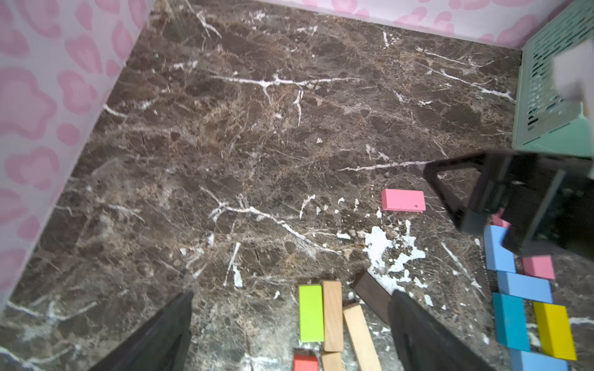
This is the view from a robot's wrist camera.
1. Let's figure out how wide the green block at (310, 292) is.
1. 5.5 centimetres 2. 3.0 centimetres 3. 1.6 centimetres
2
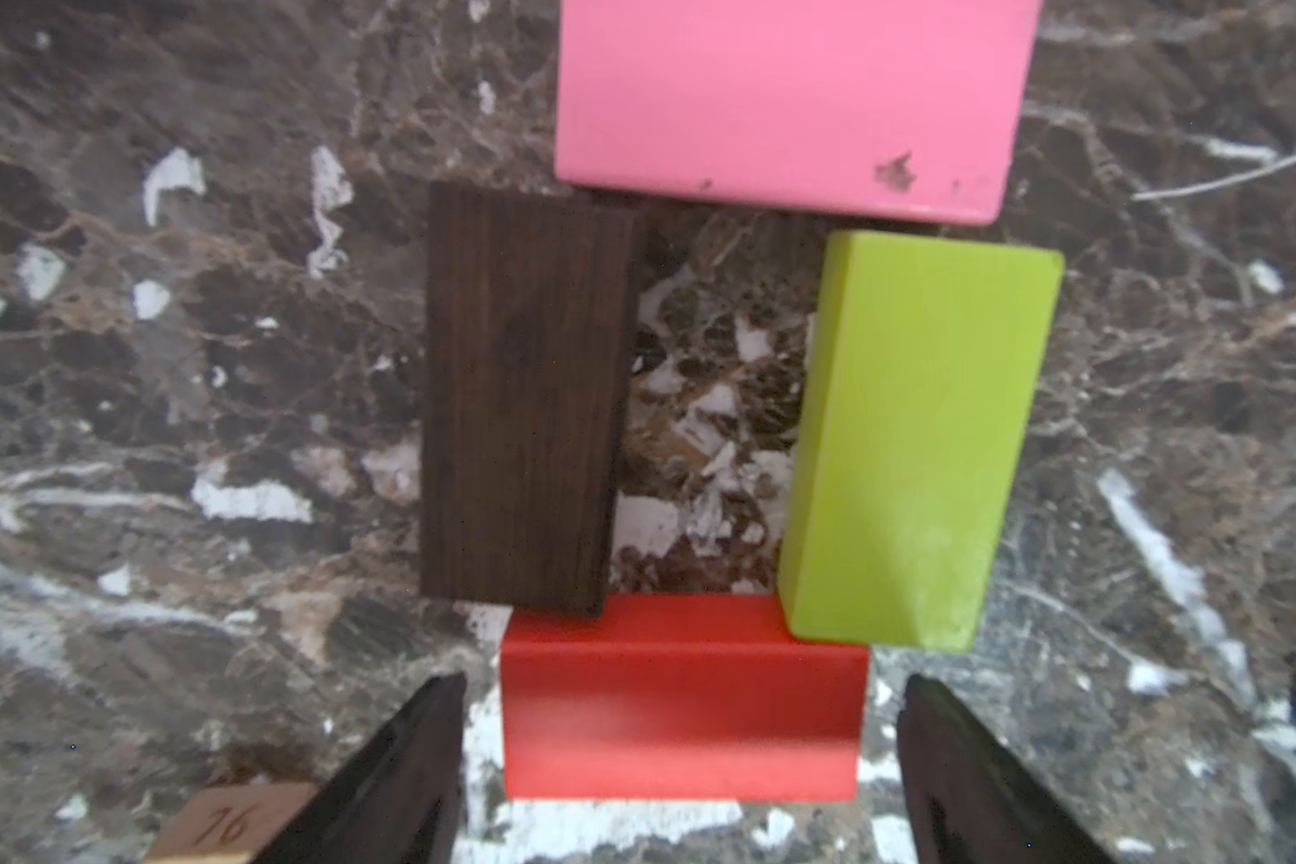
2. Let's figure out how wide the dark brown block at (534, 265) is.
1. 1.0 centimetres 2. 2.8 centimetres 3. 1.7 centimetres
2
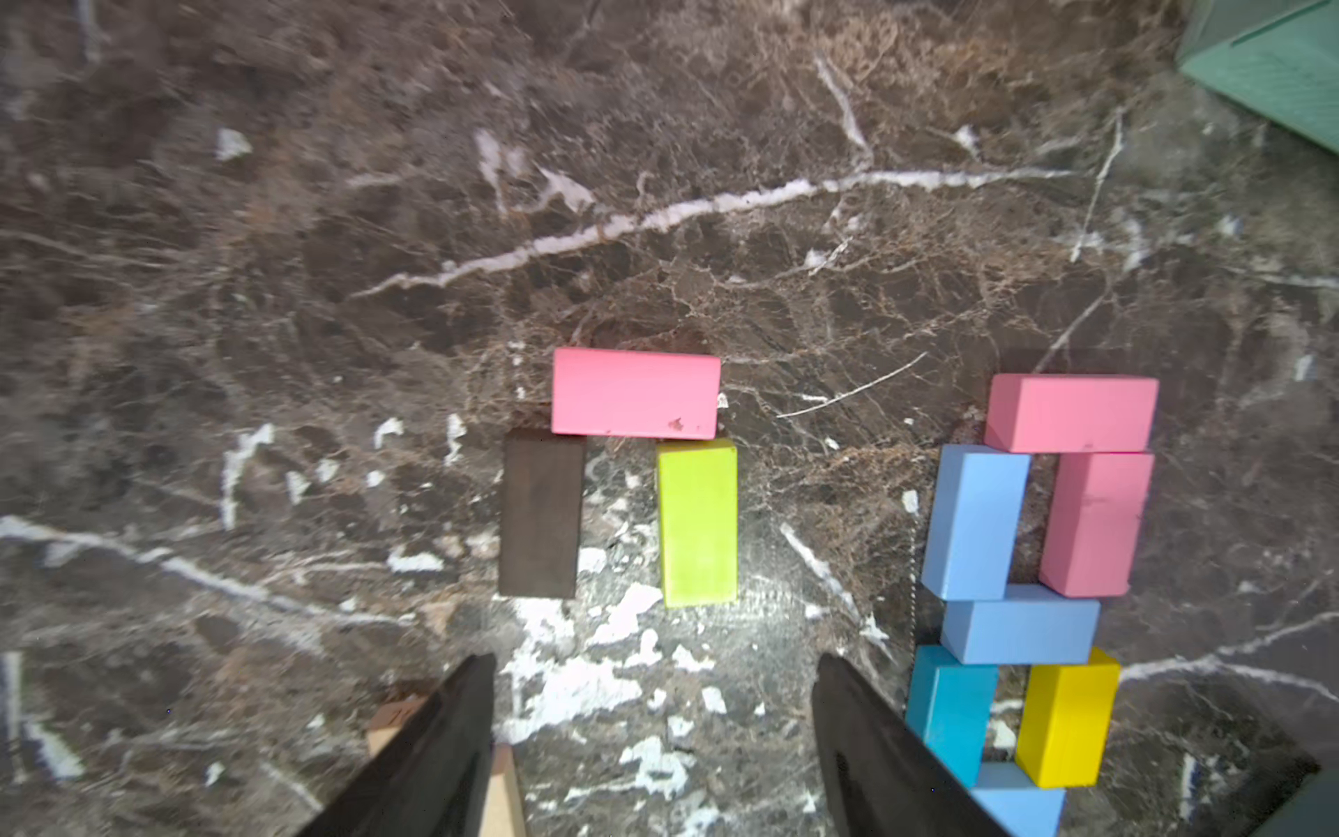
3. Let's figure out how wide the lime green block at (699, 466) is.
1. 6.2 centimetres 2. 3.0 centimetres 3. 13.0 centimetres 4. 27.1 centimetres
2
